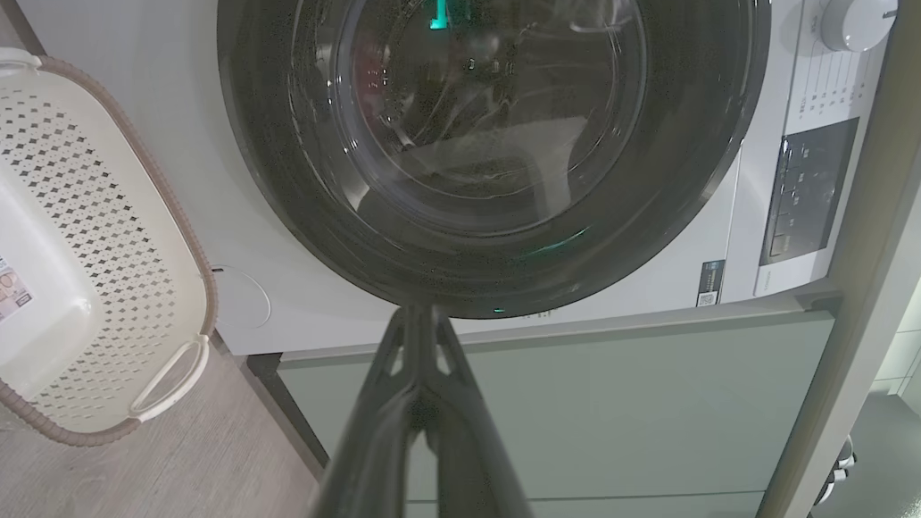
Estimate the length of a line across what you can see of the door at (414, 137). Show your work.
Physical size ≈ 48.9 cm
Endpoints: (237, 137), (743, 137)
Size in the image = 743 - 237 = 506 px
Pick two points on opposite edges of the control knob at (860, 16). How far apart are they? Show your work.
Physical size ≈ 6.2 cm
Endpoints: (821, 15), (894, 18)
Size in the image = √((894 - 821)² + (18 - 15)²) = 73 px
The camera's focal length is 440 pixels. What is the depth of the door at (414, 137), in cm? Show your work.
Depth = focal length × physical size / size in the image = 440 × 48.9 / 506 = 42.5 cm
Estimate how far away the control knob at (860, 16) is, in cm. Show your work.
Depth = focal length × physical size / size in the image = 440 × 6.2 / 73 = 37.4 cm
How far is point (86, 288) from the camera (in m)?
0.490
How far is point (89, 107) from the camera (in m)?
0.394
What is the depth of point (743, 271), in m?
0.507
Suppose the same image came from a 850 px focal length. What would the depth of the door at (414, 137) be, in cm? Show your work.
Depth = focal length × physical size / size in the image = 850 × 48.9 / 506 = 82.1 cm
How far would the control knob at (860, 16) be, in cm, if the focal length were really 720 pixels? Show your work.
Depth = focal length × physical size / size in the image = 720 × 6.2 / 73 = 61.2 cm
